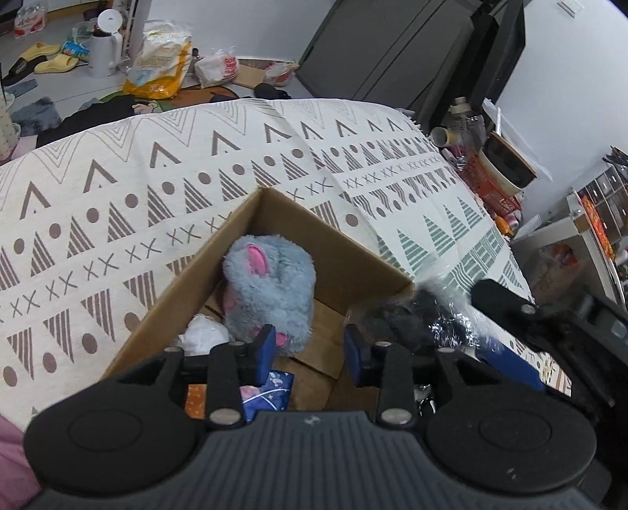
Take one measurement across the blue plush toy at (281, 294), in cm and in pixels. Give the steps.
Physical span ≈ 6.9 cm
Edges: (224, 296), (313, 294)
Span in the image = √((313 - 224)² + (296 - 294)²) = 89 px
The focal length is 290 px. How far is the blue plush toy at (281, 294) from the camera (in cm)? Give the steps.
Depth = focal length × physical span / span in the image = 290 × 6.9 / 89 = 22.5 cm
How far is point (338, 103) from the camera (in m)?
0.518
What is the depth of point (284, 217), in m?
0.239
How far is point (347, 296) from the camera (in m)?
0.274
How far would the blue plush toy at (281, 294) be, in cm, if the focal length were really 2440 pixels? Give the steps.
Depth = focal length × physical span / span in the image = 2440 × 6.9 / 89 = 189.2 cm
